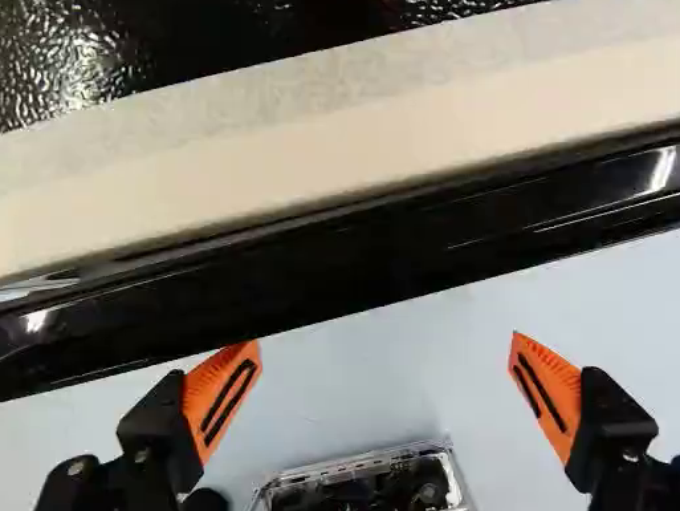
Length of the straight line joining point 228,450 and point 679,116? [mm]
1147mm
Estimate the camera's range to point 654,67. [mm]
106mm
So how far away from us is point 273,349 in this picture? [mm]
939mm
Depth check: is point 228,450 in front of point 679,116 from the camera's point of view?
No
